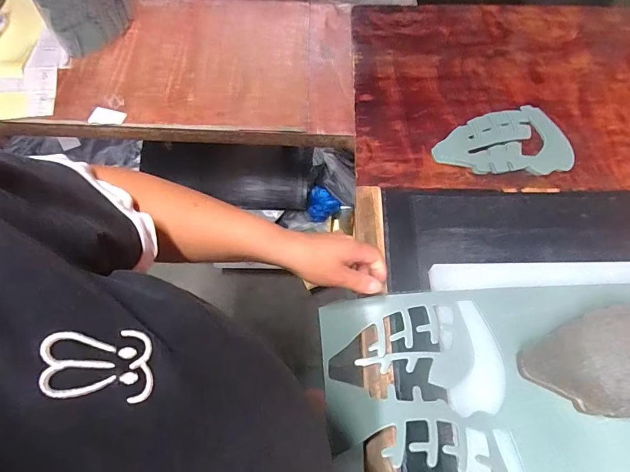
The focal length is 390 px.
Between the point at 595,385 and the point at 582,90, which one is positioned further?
the point at 582,90

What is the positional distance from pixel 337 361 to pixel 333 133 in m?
0.559

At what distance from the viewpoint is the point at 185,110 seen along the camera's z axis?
88.8cm

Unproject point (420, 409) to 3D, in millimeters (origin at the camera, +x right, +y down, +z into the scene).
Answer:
(103, 171, 387)

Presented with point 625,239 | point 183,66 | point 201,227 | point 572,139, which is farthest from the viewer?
point 183,66

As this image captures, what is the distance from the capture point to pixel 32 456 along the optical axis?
12.2 cm

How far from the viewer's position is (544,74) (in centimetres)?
66.1

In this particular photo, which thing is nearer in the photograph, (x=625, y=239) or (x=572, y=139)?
(x=625, y=239)

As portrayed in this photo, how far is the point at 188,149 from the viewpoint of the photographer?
1.123m

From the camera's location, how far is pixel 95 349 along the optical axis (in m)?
0.153

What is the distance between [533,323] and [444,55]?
0.474 metres

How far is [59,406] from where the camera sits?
0.442 feet

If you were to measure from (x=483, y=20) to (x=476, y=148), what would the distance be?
0.303 meters

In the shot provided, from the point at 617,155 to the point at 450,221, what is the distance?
0.945 ft

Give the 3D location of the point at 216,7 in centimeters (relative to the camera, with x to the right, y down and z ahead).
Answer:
(-26.3, -60.7, 105.0)

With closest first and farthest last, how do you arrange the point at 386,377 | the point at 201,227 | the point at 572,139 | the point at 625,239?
the point at 201,227, the point at 386,377, the point at 625,239, the point at 572,139

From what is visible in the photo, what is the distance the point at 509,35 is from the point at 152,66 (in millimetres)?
774

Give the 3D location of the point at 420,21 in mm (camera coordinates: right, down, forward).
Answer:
(191, -387, 712)

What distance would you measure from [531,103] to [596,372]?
1.348 ft

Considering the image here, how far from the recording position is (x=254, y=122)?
874 millimetres

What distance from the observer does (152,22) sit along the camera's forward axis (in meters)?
1.010

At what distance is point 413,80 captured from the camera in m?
0.652
